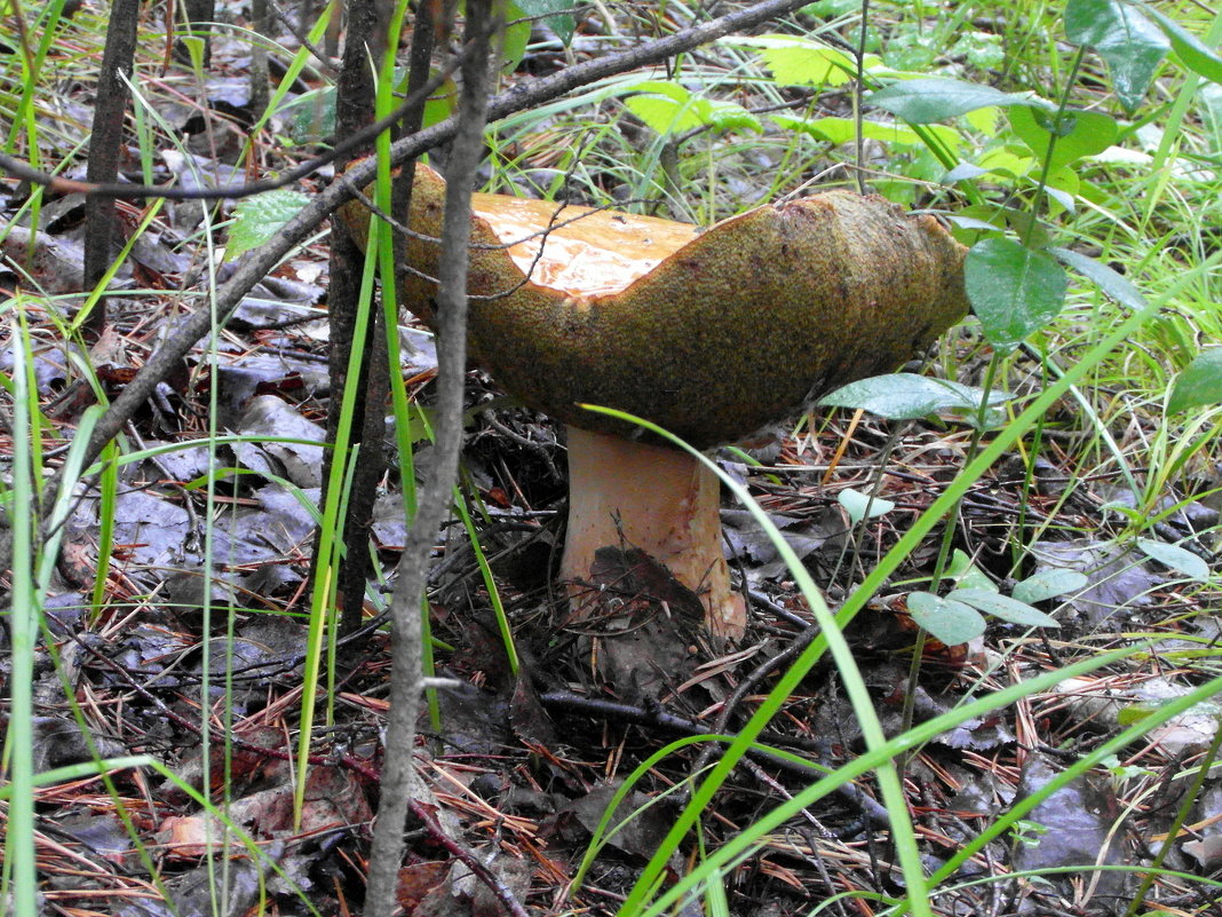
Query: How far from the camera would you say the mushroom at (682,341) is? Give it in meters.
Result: Approximately 0.432 metres.
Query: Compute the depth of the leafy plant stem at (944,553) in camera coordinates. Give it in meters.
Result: Approximately 0.452 metres.
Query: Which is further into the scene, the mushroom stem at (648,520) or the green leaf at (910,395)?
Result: The mushroom stem.
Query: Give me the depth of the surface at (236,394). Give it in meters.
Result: Approximately 0.631 metres.
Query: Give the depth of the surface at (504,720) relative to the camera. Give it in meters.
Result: Approximately 0.473 metres.
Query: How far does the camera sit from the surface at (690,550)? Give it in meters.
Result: Approximately 0.527 metres.
